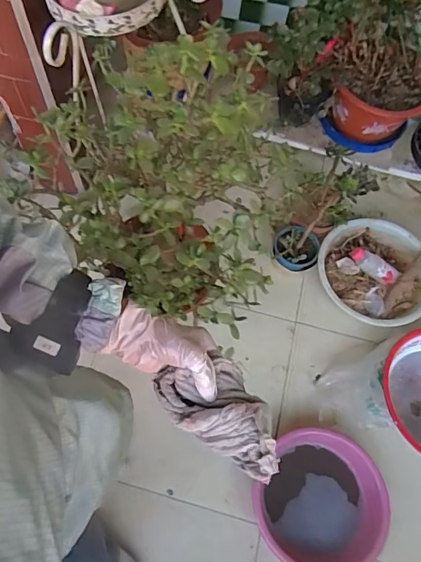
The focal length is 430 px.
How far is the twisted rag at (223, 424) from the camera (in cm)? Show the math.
Edge pixels: (171, 366), (265, 483)
Actual size ≈ 15.0 cm
Size in pixels = √((265 − 171)² + (483 − 366)²) = 150 px
Depth = focal length × actual size / size in pixels = 430 × 15.0 / 150 = 43.0 cm
